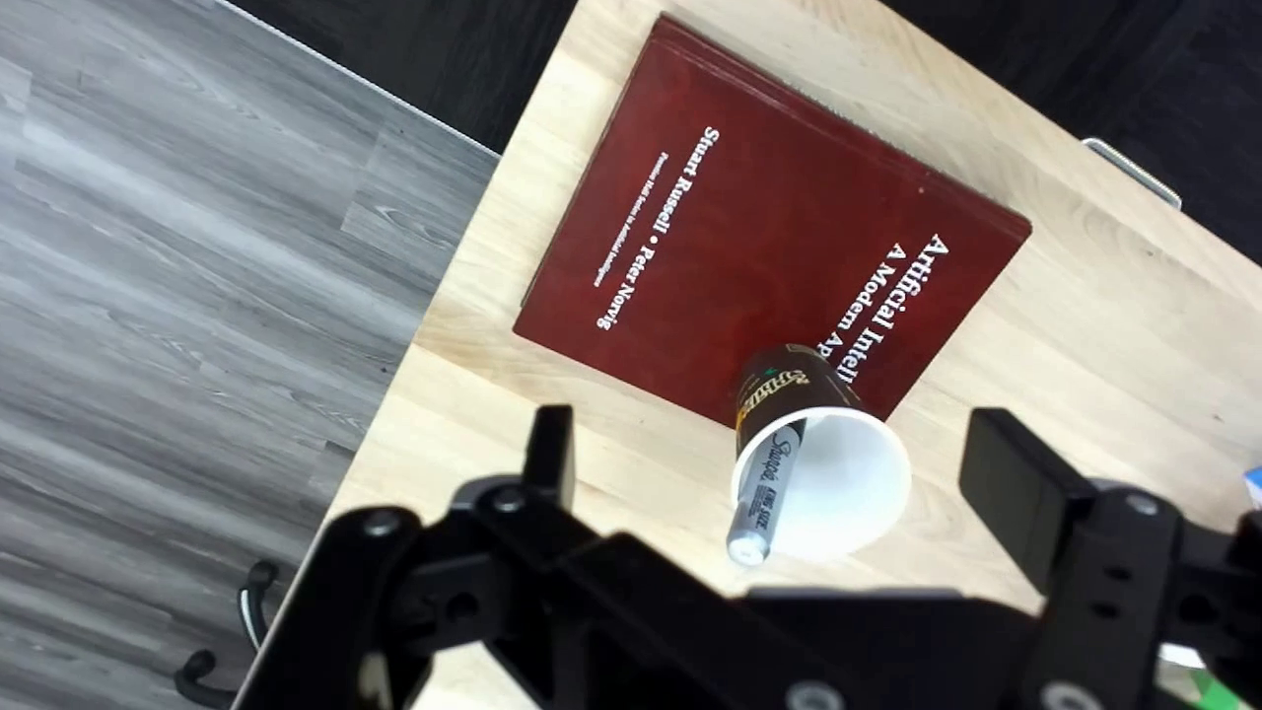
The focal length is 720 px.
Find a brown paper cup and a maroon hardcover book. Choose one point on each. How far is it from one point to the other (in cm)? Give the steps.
Brown paper cup: pixel (798, 390), depth ≈ 37.0 cm
Maroon hardcover book: pixel (764, 217), depth ≈ 40.9 cm
Difference in the image plane ≈ 9.7 cm
Depth difference = 40.9 − 37.0 = 3.9 cm
Total distance = √(difference in the image plane² + depth difference²) = √(9.7² + 3.9²) = 10.5 cm
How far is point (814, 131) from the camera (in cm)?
38.7
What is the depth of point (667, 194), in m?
0.40
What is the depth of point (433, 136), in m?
1.27
